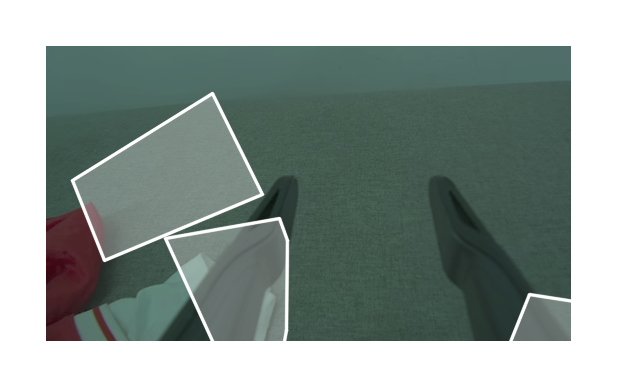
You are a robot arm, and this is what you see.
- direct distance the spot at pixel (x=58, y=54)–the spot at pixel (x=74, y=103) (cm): 10.8
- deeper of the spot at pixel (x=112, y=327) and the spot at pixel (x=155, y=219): spot at pixel (x=155, y=219)
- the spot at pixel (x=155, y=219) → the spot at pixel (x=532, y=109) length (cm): 38.1
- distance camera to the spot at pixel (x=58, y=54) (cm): 65.7
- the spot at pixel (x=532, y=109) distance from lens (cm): 31.5
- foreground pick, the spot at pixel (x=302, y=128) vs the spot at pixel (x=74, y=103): spot at pixel (x=302, y=128)
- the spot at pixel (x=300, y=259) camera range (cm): 23.5
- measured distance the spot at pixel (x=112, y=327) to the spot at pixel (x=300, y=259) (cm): 11.3
